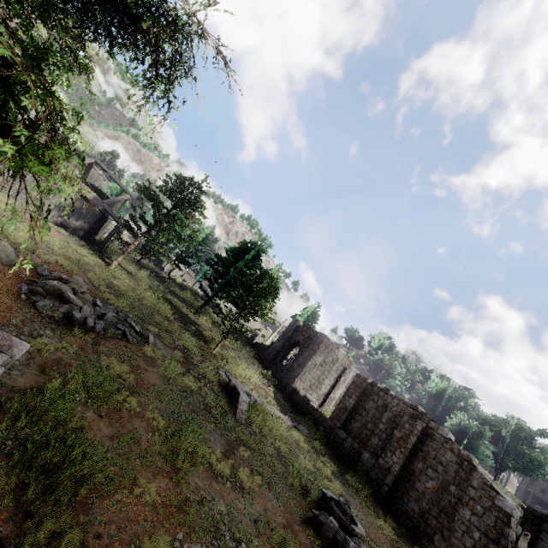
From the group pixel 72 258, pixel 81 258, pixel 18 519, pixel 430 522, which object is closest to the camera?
pixel 18 519

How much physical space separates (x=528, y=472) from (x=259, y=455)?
53894 mm

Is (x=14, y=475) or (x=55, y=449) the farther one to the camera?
(x=55, y=449)

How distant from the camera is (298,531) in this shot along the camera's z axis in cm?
934

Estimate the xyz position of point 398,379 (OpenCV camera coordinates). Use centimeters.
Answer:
(3575, 3034, 7862)

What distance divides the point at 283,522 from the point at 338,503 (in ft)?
11.1

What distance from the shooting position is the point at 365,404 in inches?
818

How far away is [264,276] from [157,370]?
1147cm

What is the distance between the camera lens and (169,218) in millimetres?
22422

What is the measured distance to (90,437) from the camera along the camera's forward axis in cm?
729

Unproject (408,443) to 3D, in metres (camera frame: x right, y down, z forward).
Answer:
(8.21, 10.42, 16.80)

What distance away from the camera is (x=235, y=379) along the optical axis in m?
17.6

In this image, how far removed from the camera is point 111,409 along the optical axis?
28.0ft

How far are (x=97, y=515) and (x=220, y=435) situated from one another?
6590mm

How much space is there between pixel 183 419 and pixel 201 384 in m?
3.46

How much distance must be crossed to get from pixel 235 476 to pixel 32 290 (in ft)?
33.8

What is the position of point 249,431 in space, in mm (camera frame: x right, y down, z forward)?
(-1252, 8108, 14062)

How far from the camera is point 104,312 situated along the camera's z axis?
1305cm

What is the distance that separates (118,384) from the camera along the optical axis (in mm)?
9789

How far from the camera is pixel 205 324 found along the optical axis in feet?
89.1

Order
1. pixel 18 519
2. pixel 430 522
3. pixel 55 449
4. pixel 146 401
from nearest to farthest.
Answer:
pixel 18 519, pixel 55 449, pixel 146 401, pixel 430 522

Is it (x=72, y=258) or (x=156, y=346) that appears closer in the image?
(x=156, y=346)

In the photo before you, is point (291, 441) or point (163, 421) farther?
point (291, 441)
